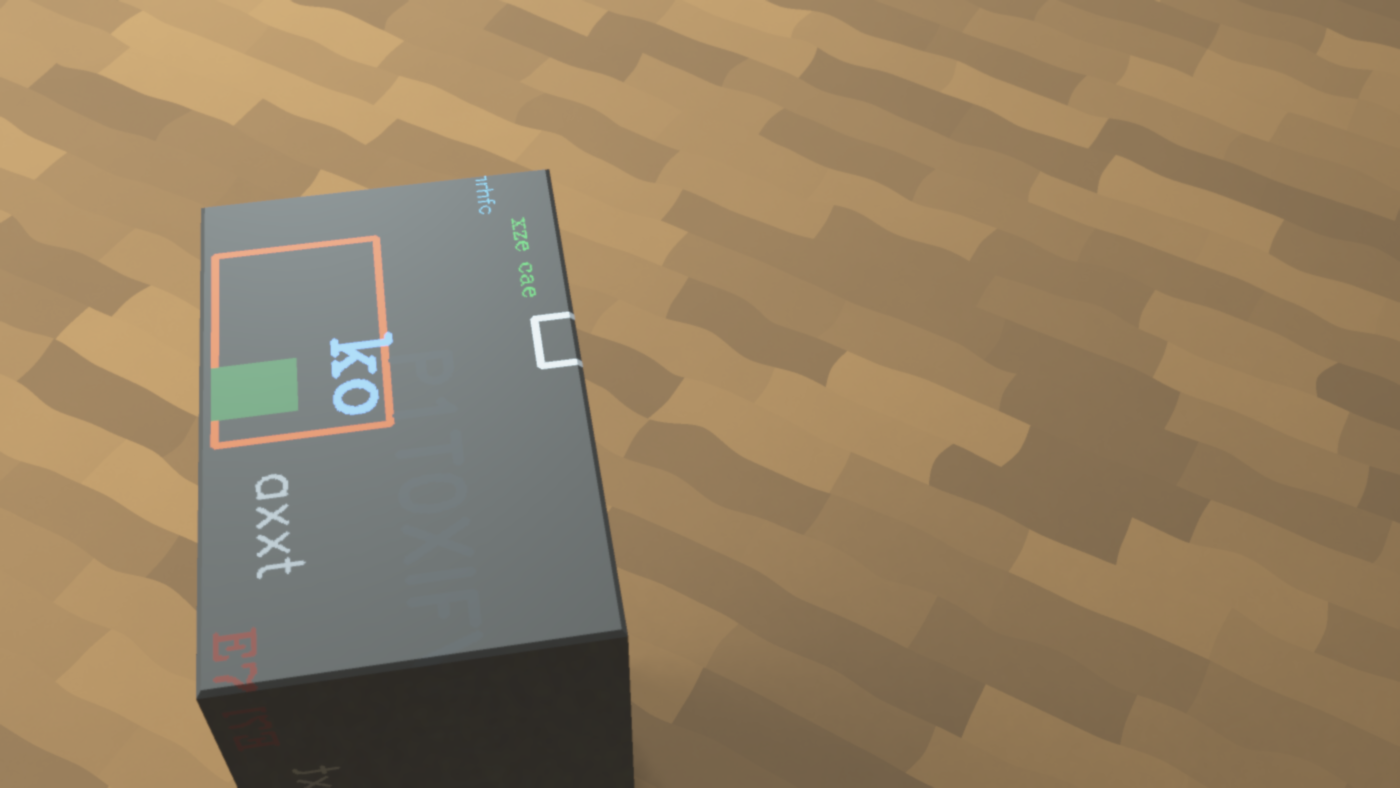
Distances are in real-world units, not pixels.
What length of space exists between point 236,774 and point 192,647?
0.187 m

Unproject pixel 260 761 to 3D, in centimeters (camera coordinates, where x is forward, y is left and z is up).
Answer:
(23.7, 6.2, -5.2)

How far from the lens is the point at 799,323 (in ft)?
1.583

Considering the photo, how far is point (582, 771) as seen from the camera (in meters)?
0.257

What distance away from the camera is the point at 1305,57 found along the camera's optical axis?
55.7cm

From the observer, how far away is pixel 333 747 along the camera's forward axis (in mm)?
237

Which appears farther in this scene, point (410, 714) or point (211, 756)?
point (211, 756)

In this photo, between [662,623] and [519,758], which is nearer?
[519,758]

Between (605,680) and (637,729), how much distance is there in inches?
6.79

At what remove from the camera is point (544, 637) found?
22.6 cm

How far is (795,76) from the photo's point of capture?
0.548m

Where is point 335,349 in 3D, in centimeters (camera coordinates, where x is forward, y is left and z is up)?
(25.6, 5.5, 0.7)

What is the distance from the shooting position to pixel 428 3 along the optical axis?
0.568 metres

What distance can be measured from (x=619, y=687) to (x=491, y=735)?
0.068ft

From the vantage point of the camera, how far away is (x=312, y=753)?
0.238 m

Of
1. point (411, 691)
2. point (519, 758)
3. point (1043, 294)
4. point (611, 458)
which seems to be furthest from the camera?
point (1043, 294)

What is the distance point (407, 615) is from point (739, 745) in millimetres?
188
